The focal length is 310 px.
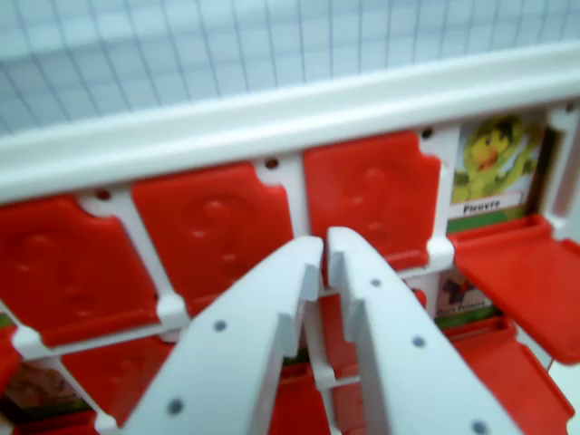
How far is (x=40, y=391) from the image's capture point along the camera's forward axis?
89mm

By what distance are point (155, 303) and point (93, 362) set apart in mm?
24

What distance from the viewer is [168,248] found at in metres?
0.063

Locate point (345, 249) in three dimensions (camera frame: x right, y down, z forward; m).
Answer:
(0.010, 0.008, 0.063)

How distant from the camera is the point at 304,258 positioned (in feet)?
0.200

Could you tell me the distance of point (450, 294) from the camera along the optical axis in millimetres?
94

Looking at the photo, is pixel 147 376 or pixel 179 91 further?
pixel 147 376

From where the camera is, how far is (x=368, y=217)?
6.8 cm

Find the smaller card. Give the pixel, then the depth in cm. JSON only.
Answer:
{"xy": [460, 298], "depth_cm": 9.6}

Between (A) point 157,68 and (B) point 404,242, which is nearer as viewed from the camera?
(A) point 157,68

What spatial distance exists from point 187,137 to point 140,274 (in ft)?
0.102

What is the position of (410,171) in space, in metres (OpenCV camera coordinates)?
(0.024, -0.008, 0.064)

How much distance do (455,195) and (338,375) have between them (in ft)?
0.200

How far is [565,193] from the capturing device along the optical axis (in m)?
0.072

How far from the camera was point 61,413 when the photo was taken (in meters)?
0.094

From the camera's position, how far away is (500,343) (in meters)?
0.094

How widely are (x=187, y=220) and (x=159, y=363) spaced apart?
0.143 ft

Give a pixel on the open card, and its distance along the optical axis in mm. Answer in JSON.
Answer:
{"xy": [494, 163], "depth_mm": 71}
